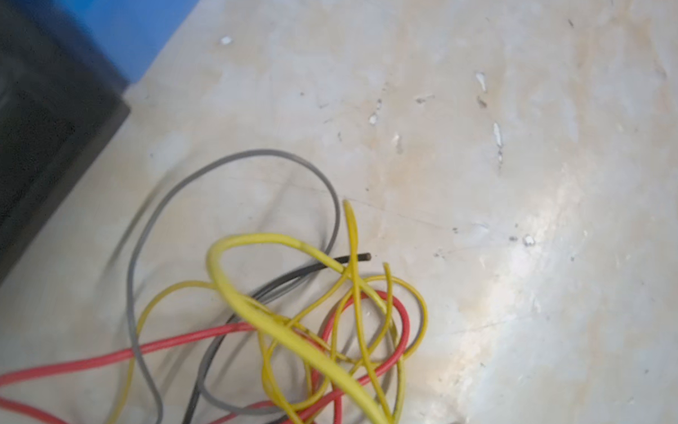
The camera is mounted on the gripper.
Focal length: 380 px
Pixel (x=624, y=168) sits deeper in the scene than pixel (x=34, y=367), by 4.0 cm.
